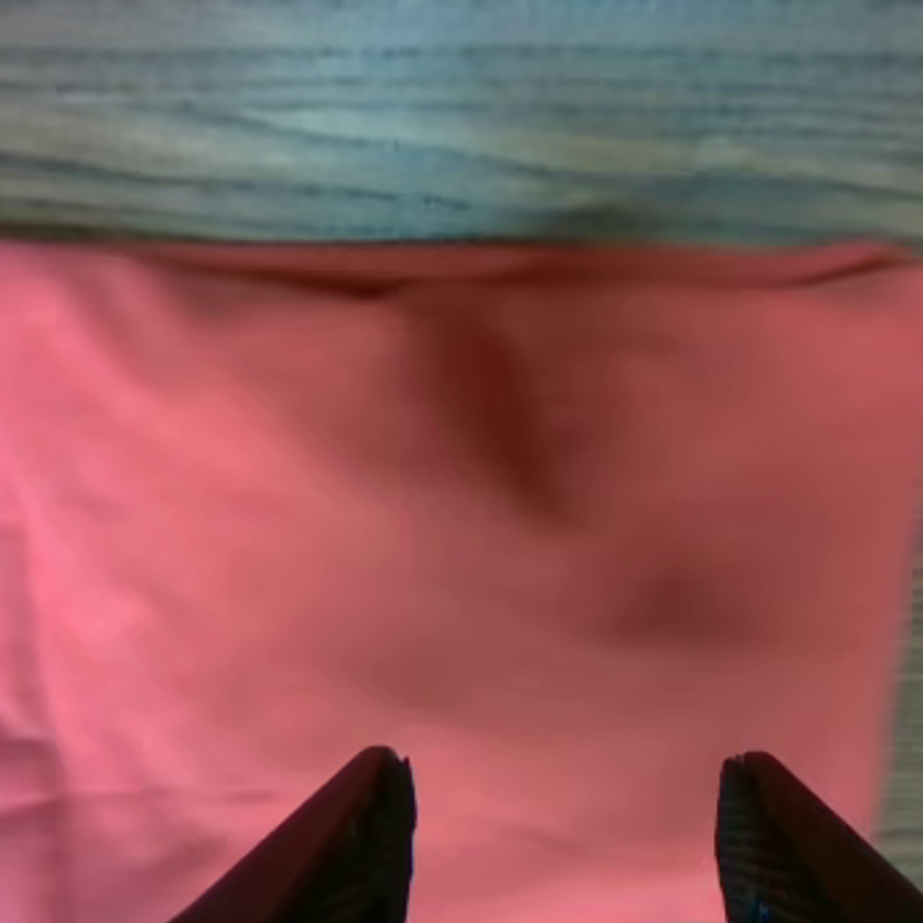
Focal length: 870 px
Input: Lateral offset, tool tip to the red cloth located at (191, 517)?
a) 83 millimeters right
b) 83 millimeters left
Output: b
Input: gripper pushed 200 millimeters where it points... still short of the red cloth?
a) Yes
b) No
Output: b
